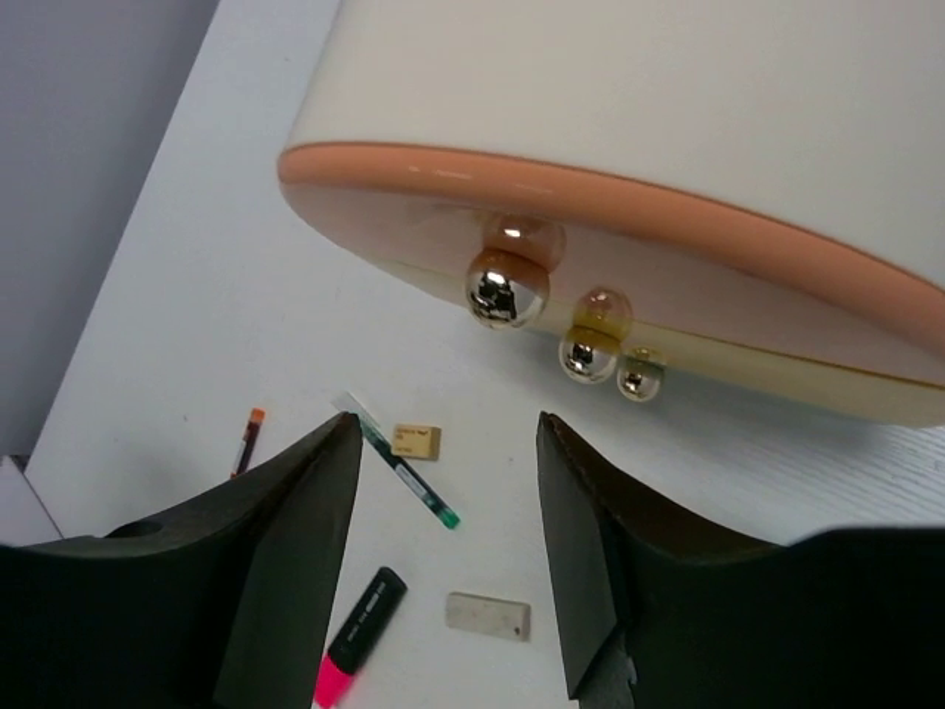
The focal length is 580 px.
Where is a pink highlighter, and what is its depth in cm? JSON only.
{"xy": [349, 650], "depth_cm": 39.7}
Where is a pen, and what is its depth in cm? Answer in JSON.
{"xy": [375, 435], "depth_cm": 43.0}
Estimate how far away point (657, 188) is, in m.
0.10
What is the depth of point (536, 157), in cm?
10.4
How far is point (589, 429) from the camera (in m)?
0.35
